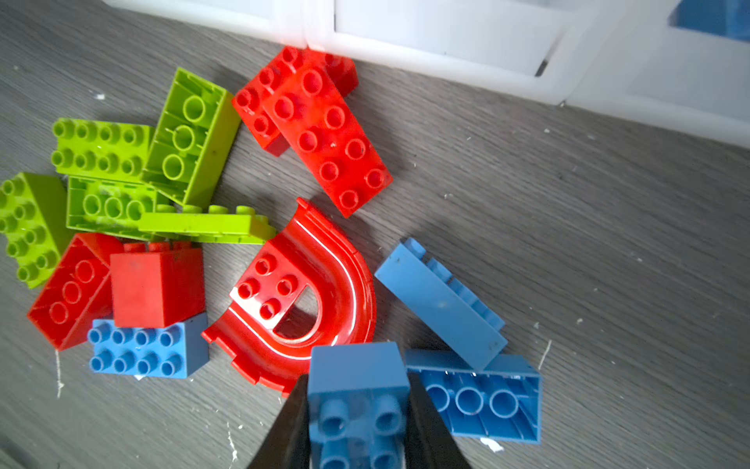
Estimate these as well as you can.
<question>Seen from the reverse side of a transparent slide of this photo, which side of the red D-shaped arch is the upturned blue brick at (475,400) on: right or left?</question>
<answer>left</answer>
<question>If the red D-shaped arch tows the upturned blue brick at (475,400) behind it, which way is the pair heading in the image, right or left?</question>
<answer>left</answer>
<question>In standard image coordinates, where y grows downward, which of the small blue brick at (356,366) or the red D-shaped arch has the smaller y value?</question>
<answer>the red D-shaped arch</answer>
